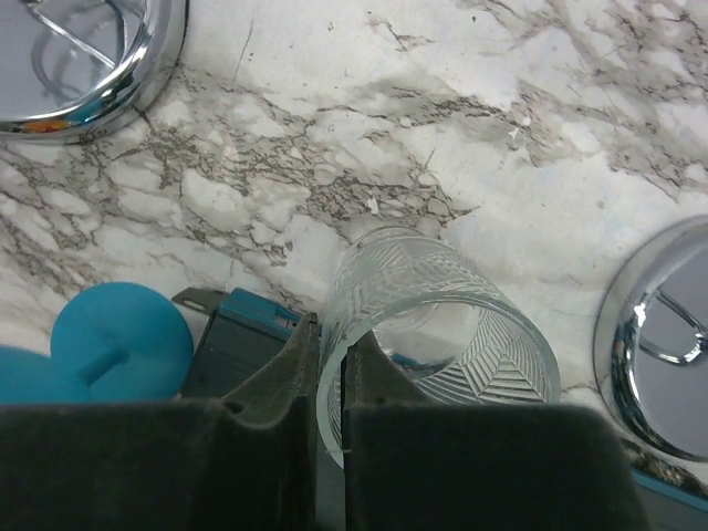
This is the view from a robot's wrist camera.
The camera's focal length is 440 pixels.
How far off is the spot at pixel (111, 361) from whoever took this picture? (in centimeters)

22.1 cm from the camera.

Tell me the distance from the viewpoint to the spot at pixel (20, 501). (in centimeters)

3.0 cm.

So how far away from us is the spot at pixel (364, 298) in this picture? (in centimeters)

Looks like 13.1 cm.

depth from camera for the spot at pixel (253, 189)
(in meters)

It's about 0.229 m away.

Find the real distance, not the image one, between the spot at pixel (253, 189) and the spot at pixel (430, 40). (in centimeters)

My estimate is 12.1 cm.

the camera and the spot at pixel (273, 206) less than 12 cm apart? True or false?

false

